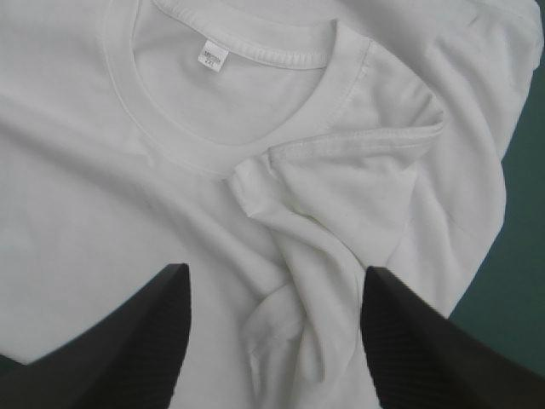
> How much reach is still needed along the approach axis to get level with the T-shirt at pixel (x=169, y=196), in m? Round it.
0.16m forward.
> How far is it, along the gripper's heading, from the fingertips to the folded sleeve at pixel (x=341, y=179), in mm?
137mm from the fingertips.
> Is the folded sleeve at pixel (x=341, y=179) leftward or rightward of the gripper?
The folded sleeve at pixel (x=341, y=179)? right.
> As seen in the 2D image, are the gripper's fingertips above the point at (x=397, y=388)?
Yes.
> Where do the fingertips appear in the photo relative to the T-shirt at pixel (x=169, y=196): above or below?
The fingertips appear below the T-shirt at pixel (x=169, y=196) in the photo.
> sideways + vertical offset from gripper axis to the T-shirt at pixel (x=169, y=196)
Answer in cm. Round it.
The gripper should go 7cm to the left and 4cm down.
